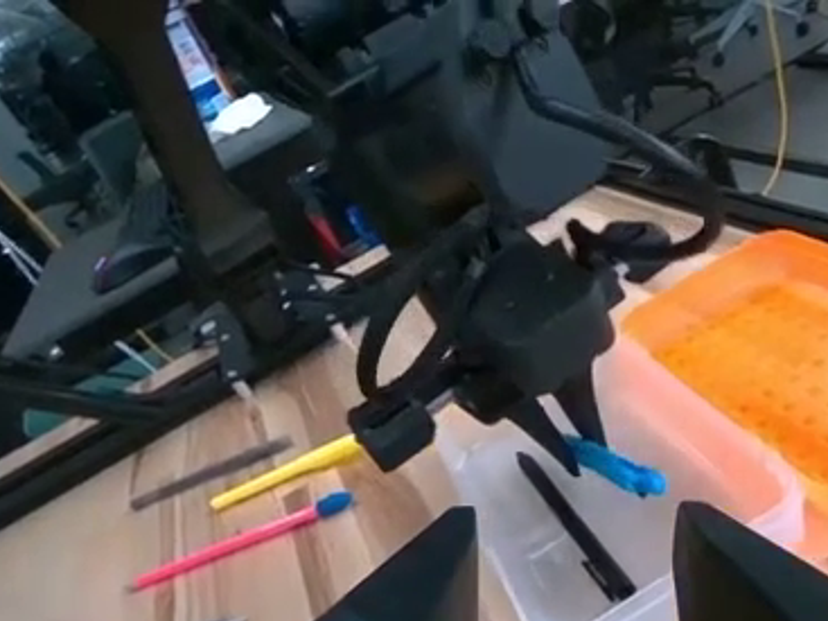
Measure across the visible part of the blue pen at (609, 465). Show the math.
Real size ≈ 5.4 cm
Endpoints: (571, 449), (664, 490)
Apparent size = √((664 - 571)² + (490 - 449)²) = 102 px
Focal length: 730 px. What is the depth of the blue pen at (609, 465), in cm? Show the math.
Distance = focal length × real size / apparent size = 730 × 5.4 / 102 = 38.6 cm
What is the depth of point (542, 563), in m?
0.376
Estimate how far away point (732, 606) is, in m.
0.080
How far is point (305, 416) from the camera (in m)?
0.609
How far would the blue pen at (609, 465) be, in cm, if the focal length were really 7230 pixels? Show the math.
Distance = focal length × real size / apparent size = 7230 × 5.4 / 102 = 382.8 cm
